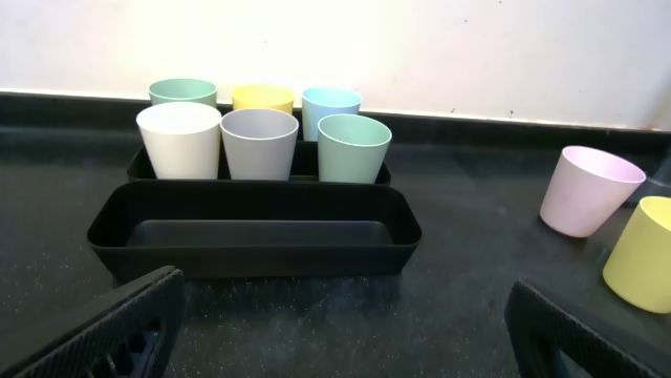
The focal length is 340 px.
Query: The point at (307, 247) vs the point at (393, 62), which is nearer the lens?
Result: The point at (307, 247).
Query: camera to the point at (481, 188) longer than camera to the point at (175, 161)? Reply YES or NO.
Result: YES.
Query: Could you estimate how far the point at (84, 287) is from the camera? Report lengths in cm.
Result: Around 25.7 cm.
Query: What distance separates the point at (489, 315) from the camera? Report lengths in cm.
Result: Around 27.5 cm.
Query: Determine whether the point at (450, 338) is located at a distance greater than 49 cm from the camera. Reply YES or NO.
Result: NO.
Query: I need the actual distance from the point at (489, 315) to the point at (307, 247), not the on-screen one. Report lengths in cm.
Result: Around 15.9 cm.
